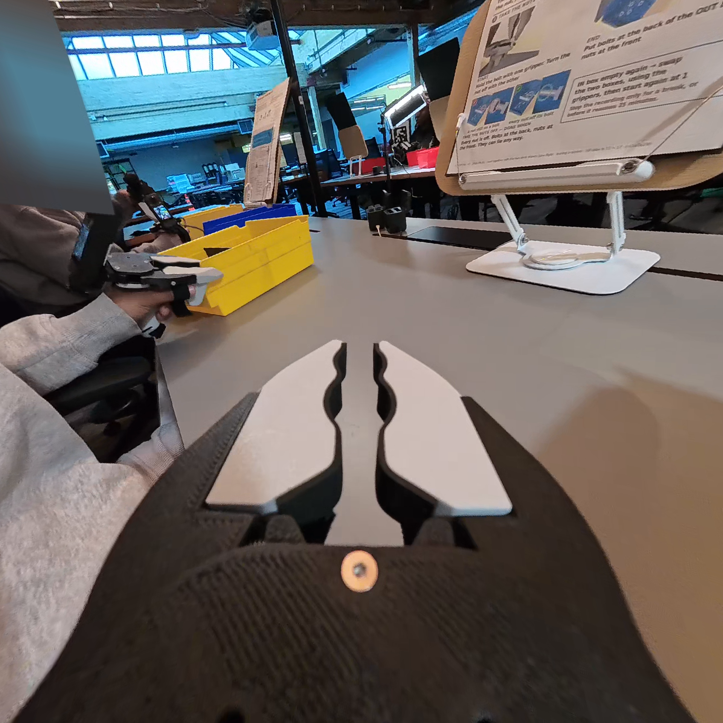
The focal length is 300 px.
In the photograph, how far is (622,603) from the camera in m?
0.051

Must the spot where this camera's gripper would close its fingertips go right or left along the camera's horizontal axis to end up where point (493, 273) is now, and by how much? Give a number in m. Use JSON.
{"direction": "right", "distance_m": 0.209}

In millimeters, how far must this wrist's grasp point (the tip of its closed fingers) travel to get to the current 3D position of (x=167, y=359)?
420

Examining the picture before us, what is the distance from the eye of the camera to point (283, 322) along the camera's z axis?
1.593 feet

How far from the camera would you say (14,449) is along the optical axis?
0.236 m

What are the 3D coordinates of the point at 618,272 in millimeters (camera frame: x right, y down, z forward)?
(346, -119, 408)

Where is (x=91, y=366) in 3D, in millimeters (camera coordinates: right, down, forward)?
(-347, 7, 390)

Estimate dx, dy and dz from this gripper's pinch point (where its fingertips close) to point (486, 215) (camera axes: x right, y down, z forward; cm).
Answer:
(118.5, -137.8, 273.3)

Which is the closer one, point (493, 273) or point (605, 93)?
point (605, 93)

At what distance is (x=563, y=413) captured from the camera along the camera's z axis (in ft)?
0.804

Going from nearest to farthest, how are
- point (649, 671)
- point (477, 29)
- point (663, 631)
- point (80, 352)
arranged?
point (649, 671)
point (663, 631)
point (80, 352)
point (477, 29)

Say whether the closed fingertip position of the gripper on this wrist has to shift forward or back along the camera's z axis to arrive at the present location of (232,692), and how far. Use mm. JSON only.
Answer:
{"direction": "back", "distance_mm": 107}

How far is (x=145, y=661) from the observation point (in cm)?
4.1

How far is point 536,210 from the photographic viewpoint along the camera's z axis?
243.0cm

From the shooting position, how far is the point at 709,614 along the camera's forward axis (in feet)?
0.459

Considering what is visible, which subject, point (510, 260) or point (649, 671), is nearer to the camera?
point (649, 671)

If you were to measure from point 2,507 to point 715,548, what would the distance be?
445 mm

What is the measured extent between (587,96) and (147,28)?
6751mm

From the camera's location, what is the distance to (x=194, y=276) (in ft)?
1.476

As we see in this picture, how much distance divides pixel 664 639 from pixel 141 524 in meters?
0.216

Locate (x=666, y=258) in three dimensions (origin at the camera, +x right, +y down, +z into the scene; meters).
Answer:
(0.427, -0.144, 0.425)

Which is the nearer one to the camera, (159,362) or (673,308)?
(673,308)

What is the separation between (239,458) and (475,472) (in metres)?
0.057

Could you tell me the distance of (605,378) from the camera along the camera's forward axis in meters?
0.268

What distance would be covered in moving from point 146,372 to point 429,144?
11.112 feet

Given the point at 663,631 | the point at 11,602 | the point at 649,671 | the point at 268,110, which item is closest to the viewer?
the point at 649,671

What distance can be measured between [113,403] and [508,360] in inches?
73.21
